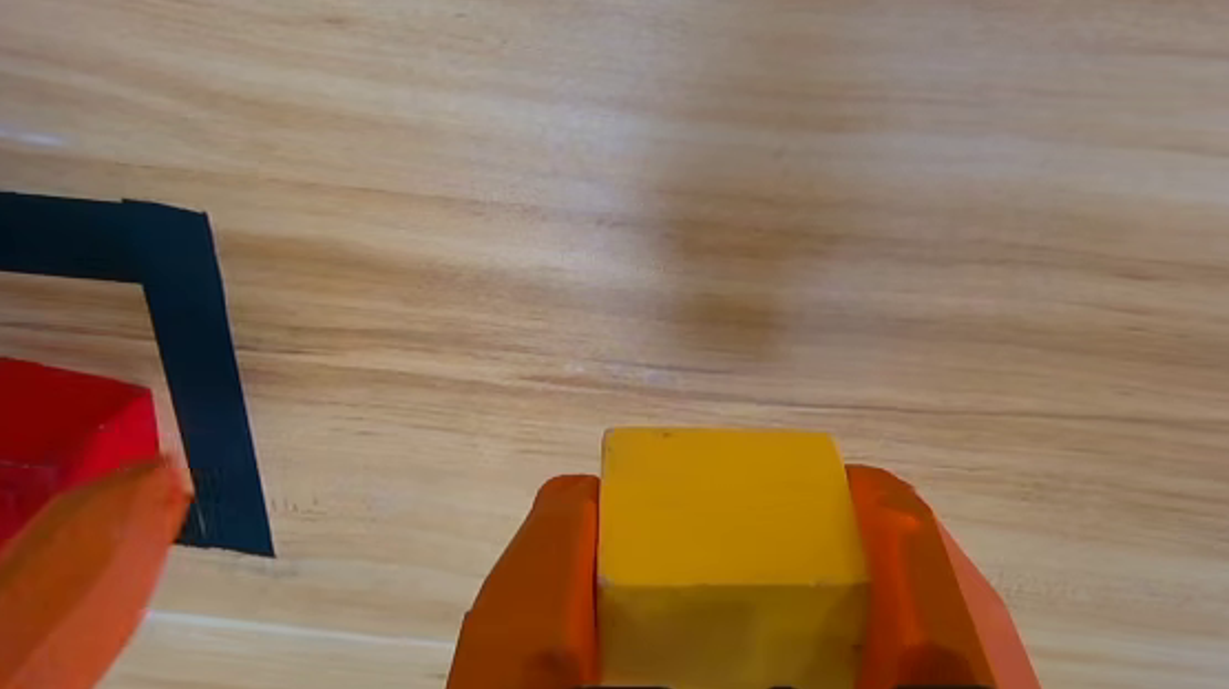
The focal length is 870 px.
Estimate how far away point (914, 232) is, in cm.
19.0
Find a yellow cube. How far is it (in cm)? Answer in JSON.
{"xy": [732, 566], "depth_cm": 12.2}
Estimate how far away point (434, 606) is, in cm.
25.8
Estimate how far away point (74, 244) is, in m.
0.203
